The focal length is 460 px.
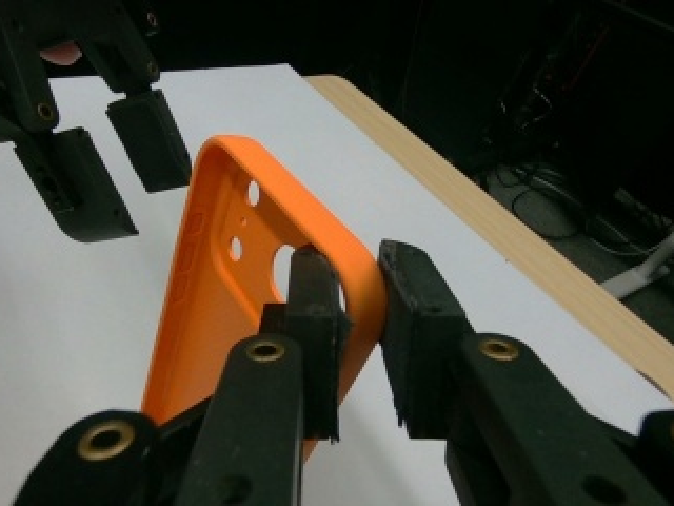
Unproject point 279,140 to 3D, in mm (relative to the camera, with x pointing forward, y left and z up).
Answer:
(481, 61, 119)

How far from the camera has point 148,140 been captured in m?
0.188

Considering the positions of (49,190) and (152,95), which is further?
(152,95)

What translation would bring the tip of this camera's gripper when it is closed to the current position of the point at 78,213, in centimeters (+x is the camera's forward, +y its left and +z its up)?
(3.7, 9.1, 2.2)

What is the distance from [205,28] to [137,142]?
1.289 meters

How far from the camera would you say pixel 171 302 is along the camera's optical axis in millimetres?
153

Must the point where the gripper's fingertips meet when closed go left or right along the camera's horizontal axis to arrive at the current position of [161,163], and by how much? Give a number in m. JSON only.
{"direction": "left", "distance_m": 0.080}

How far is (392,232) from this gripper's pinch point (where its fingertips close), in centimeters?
30.9

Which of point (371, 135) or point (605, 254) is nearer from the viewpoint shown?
point (371, 135)

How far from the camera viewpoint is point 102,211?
149 millimetres

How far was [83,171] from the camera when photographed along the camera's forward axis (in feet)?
0.476

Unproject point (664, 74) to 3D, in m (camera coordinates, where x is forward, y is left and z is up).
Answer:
(1.399, -0.975, 0.531)

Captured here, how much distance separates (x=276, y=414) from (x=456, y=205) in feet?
1.565

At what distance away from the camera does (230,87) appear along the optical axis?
0.536 m

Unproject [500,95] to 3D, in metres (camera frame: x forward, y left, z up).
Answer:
(1.518, -0.534, 0.514)

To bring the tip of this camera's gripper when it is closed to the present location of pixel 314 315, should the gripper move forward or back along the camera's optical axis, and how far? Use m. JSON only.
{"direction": "back", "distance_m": 0.038}

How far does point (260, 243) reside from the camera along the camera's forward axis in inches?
4.68

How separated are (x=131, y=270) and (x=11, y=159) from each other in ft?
0.532

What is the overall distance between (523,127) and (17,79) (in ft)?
6.442

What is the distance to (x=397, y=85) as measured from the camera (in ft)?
5.324

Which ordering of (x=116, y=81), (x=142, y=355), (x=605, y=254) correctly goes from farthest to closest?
(x=605, y=254), (x=142, y=355), (x=116, y=81)

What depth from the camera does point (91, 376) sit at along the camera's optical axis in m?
0.259

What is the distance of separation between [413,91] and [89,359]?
1.538 m

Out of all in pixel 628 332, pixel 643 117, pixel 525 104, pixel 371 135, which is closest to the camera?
pixel 628 332

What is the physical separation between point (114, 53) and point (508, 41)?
144.8cm

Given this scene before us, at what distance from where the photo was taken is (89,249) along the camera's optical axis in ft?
1.057

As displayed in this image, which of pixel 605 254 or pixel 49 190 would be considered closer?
pixel 49 190
